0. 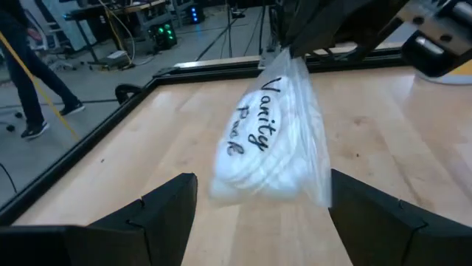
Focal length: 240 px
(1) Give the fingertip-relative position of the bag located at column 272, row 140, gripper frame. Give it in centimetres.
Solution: Right by 0.6 cm; up by 1.5 cm; forward by 0.8 cm
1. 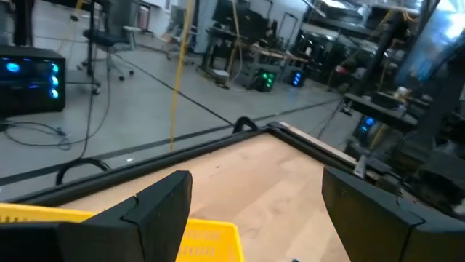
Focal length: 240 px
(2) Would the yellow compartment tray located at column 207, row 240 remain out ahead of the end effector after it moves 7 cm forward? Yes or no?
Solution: Yes
